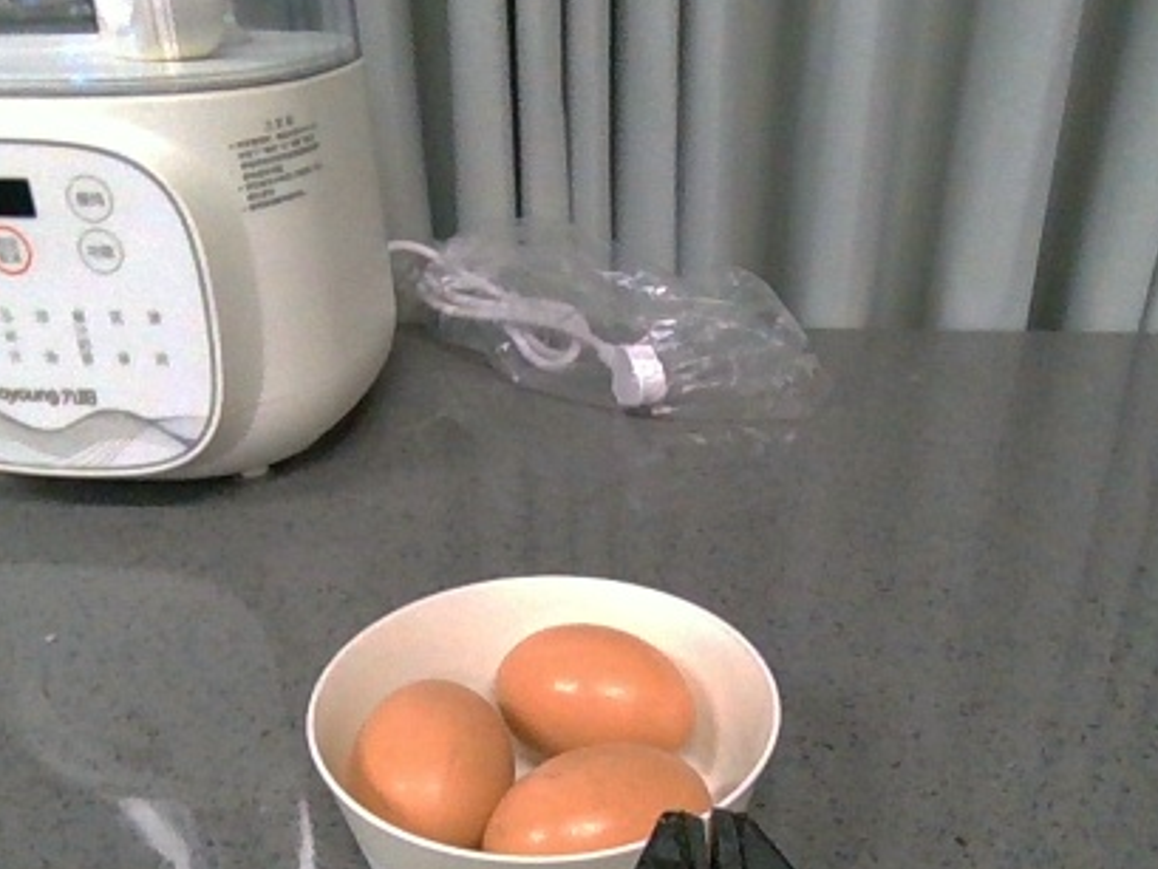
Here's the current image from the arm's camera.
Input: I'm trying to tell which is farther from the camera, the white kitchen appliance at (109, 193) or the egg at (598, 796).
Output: The white kitchen appliance
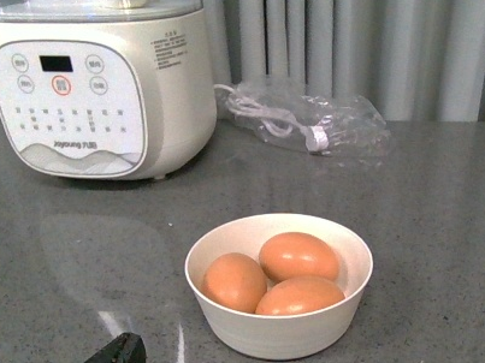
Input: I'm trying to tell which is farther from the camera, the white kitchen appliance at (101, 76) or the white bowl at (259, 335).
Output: The white kitchen appliance
